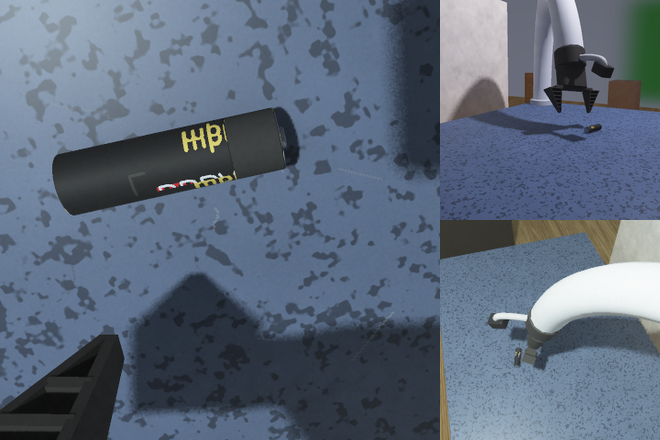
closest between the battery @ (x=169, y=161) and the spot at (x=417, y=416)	The battery @ (x=169, y=161).
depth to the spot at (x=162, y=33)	121 millimetres.
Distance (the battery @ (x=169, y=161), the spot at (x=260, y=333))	57 millimetres.
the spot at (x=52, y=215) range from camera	136 millimetres.
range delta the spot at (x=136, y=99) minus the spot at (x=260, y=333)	-20 millimetres.
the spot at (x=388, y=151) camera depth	129 millimetres.
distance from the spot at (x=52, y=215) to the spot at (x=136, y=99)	36 millimetres.
